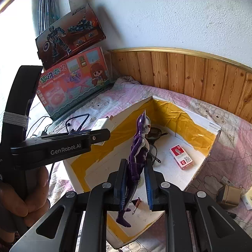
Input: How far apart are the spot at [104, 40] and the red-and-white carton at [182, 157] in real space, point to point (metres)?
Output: around 0.828 m
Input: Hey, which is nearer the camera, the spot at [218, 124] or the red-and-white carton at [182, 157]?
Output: the red-and-white carton at [182, 157]
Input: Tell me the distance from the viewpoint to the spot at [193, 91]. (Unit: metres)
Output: around 0.480 m
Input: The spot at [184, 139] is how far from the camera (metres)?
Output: around 0.329 m
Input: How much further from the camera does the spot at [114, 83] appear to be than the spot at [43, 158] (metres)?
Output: around 0.700 m
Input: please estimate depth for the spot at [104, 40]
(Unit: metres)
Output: around 0.663 m
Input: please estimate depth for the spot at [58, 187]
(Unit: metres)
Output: around 0.305 m
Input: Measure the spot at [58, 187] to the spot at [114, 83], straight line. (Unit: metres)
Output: around 0.692 m
